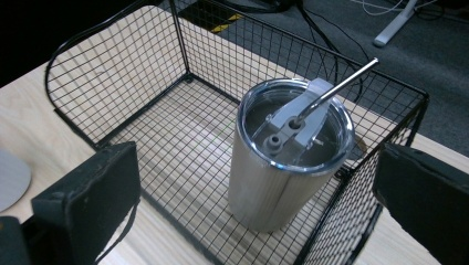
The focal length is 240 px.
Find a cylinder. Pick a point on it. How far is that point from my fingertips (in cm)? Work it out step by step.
Where the fingertips would meet: pixel (253, 146), depth ≈ 11.2 cm
Cylinder: pixel (274, 184), depth ≈ 17.6 cm
Ahead = object depth - fingertip depth = 17.6 - 11.2 = 6.4 cm
Right of the fingertips ≈ 2.1 cm
Down from the fingertips ≈ 3.2 cm
Total distance = sqrt(ahead^2 + right^2 + down^2) = sqrt(6.4^2 + 2.1^2 + 3.2^2) = 7.5 cm
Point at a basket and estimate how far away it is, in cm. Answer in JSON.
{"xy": [150, 76], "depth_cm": 44.7}
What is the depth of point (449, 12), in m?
1.602
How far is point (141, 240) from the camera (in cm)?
29.3
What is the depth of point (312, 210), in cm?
30.6
